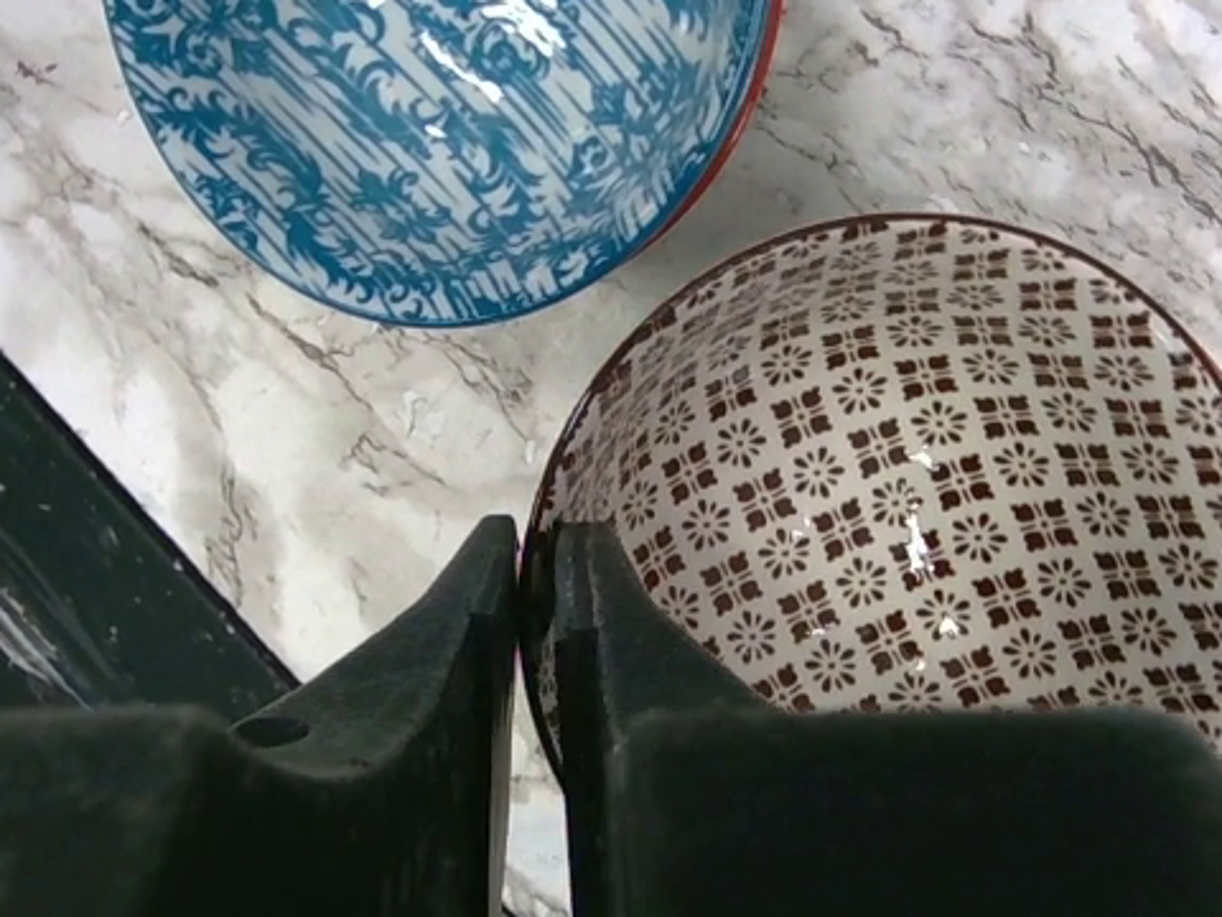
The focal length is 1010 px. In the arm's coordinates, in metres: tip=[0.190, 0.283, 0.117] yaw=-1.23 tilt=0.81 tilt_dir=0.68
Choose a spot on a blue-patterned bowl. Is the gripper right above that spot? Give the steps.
Blue-patterned bowl: pixel (439, 39)
Spot straight below the gripper: (541, 535)
Offset right in the picture ~ -0.042 m
Offset up in the picture ~ 0.087 m
Picture right, in the arm's axes = (cos(yaw), sin(yaw)) = (cos(-1.23), sin(-1.23)) = (0.334, -0.942)
Picture up, in the arm's axes = (-sin(yaw), cos(yaw)) = (0.942, 0.334)
Move = offset right * picture right + offset up * picture up = -0.042 * (0.334, -0.942) + 0.087 * (0.942, 0.334) = (0.068, 0.069) m
Target = tip + move = (0.190, 0.283) + (0.068, 0.069) = (0.258, 0.352) m
Length of the move = sqrt(0.068**2 + 0.069**2) = 0.097 m
Lined up (within 0.02 m)? 0.097 >= 0.02, so no
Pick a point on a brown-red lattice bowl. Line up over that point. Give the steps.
Brown-red lattice bowl: pixel (915, 459)
Spot straight below the gripper: (541, 535)
Offset right in the picture ~ 0.053 m
Offset up in the picture ~ 0.005 m
Picture right, in the arm's axes = (cos(yaw), sin(yaw)) = (cos(-1.23), sin(-1.23)) = (0.334, -0.942)
Picture up, in the arm's axes = (-sin(yaw), cos(yaw)) = (0.942, 0.334)
Move = offset right * picture right + offset up * picture up = 0.053 * (0.334, -0.942) + 0.005 * (0.942, 0.334) = (0.022, -0.048) m
Target = tip + move = (0.190, 0.283) + (0.022, -0.048) = (0.212, 0.235) m
Length of the move = sqrt(0.022**2 + (-0.048)**2) = 0.053 m
Lined up before the move (within 0.02 m)? 0.053 >= 0.02, so no
